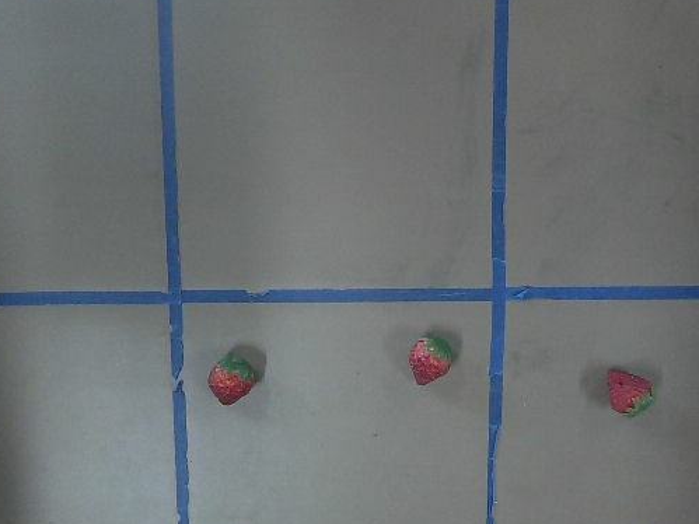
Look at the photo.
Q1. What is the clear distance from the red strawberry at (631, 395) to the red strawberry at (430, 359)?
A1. 4.6 in

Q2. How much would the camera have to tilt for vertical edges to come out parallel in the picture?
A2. 86 deg

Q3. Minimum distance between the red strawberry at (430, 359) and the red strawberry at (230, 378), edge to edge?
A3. 4.4 in

